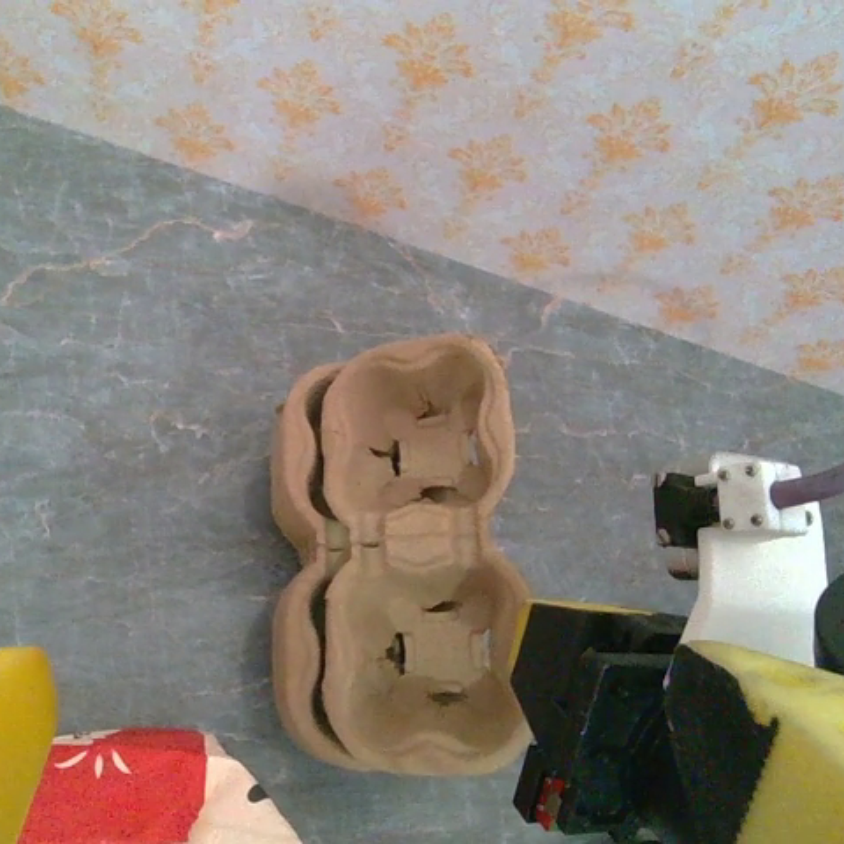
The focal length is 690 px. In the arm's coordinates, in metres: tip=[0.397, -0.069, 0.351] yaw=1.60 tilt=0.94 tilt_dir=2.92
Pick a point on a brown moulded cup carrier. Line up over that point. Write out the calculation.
Brown moulded cup carrier: pixel (401, 561)
Spot straight below the gripper: (170, 739)
Error right in the image ≈ 0.101 m
Error up in the image ≈ 0.081 m
Image right, in the arm's axes = (cos(yaw), sin(yaw)) = (cos(1.60), sin(1.60)) = (-0.029, 1.000)
Image up, in the arm's axes = (-sin(yaw), cos(yaw)) = (-1.000, -0.029)
Move = error right · image right + error up · image up = 0.101 · (-0.029, 1.000) + 0.081 · (-1.000, -0.029) = (-0.084, 0.099) m
New position = tip + move = (0.397, -0.069) + (-0.084, 0.099) = (0.313, 0.030) m
Length of the move = √((-0.084)² + 0.099²) = 0.130 m
Already lined up (within 0.02 m)? 0.130 ≥ 0.02, so no
